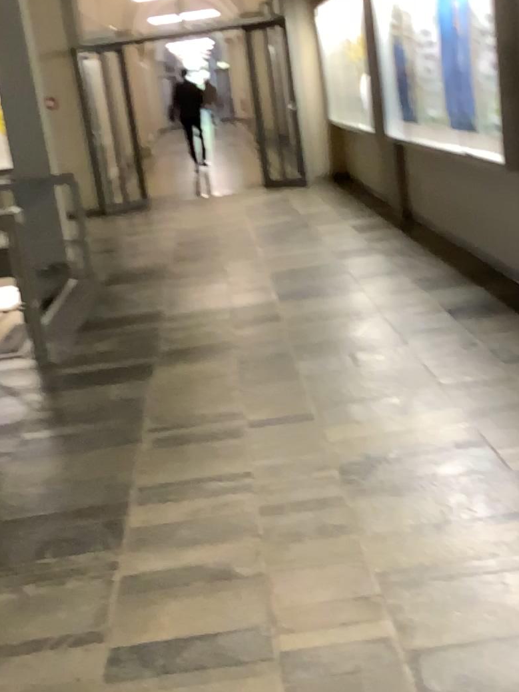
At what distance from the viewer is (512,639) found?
260 centimetres

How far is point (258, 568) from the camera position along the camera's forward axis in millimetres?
3182

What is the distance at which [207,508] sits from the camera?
3.69m

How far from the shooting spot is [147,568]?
10.7ft

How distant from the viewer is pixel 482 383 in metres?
4.64

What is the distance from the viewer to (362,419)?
438 cm

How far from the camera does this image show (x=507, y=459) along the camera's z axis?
3754mm

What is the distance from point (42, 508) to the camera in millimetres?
3878
